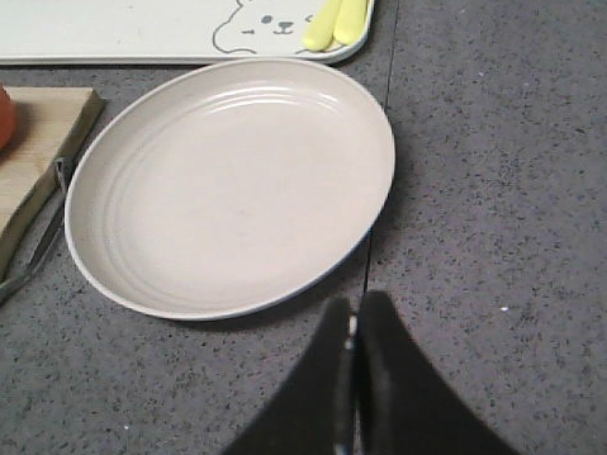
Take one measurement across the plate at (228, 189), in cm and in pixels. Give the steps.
Physical size ≈ 19.3 cm
Edge pixels: (78, 264), (383, 112)
Size in the image = √((383 − 78)² + (264 − 112)²) = 341 px
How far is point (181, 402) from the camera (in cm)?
31.1
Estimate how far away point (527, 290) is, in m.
0.324
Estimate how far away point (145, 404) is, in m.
0.313
